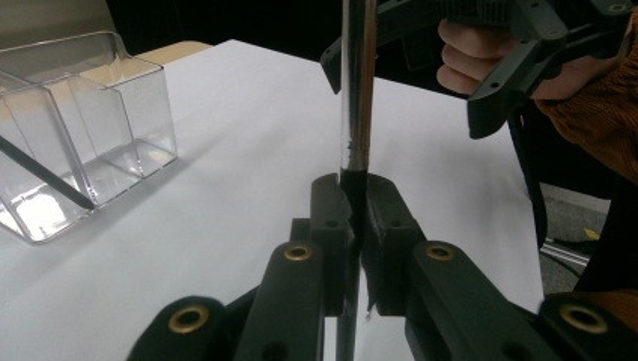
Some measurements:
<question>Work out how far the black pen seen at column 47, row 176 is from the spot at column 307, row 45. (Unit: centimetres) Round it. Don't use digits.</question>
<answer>ninety-seven centimetres</answer>
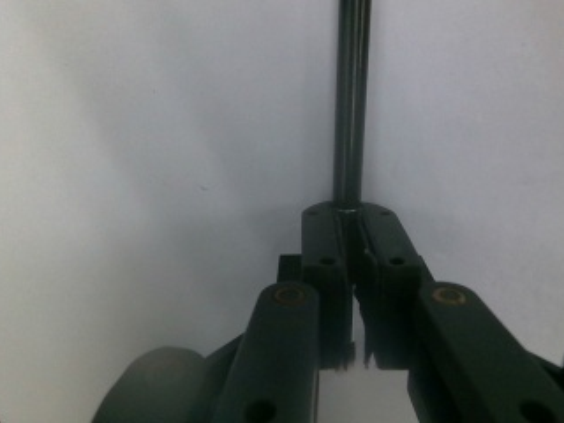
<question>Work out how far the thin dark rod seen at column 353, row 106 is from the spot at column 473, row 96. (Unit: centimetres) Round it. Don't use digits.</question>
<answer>three centimetres</answer>
